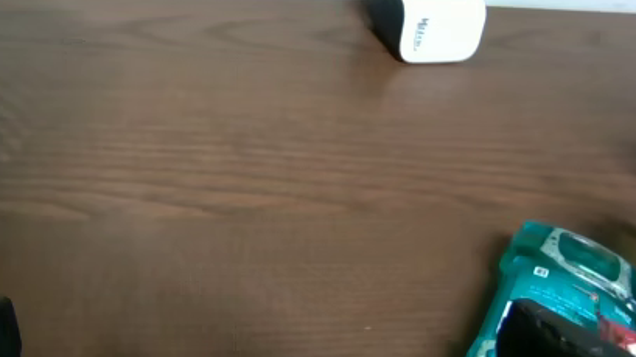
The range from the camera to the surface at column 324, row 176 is 0.354m.
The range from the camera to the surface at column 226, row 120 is 0.381m.
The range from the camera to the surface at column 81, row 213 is 0.287m.
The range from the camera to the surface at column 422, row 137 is 0.412m.
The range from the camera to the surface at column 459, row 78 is 0.498m.
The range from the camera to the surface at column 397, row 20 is 0.480m.
